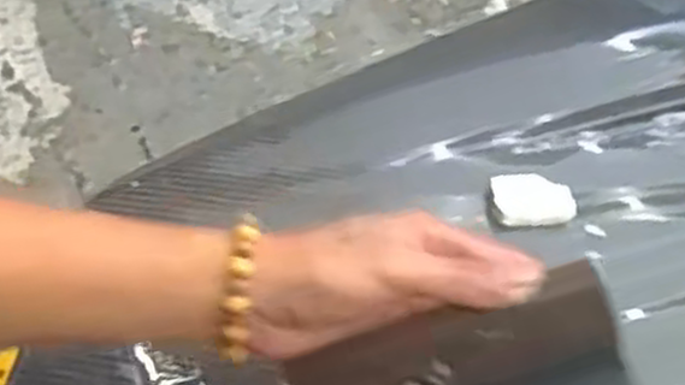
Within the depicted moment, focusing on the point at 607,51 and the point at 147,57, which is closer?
the point at 607,51

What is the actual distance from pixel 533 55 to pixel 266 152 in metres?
0.212

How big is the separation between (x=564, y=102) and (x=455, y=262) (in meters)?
0.267

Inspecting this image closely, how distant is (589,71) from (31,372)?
1.424 feet

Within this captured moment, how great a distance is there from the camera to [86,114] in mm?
972

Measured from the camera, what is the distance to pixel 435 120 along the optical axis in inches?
25.84

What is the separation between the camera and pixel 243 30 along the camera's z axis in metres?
1.050

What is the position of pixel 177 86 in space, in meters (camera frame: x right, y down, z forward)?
(-0.176, -0.114, 1.005)

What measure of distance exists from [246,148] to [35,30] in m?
0.479

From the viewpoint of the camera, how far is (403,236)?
444 mm

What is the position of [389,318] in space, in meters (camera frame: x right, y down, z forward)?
(0.022, 0.059, 0.447)

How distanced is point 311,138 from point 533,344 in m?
0.255

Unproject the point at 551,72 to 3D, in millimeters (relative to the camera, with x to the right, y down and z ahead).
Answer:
(147, -84, 694)

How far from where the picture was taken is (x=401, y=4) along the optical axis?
1095 millimetres

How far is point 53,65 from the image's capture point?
993mm

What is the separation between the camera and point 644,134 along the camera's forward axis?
0.671 meters

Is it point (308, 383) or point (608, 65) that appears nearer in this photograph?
point (308, 383)

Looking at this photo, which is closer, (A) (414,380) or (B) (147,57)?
(A) (414,380)

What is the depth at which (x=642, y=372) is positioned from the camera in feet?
1.919

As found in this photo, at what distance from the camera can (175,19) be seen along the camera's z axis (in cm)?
104.7

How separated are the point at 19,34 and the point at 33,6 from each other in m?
0.040

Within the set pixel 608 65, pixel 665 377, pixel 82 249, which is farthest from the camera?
pixel 608 65

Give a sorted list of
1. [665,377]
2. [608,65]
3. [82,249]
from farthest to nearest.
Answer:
[608,65]
[665,377]
[82,249]
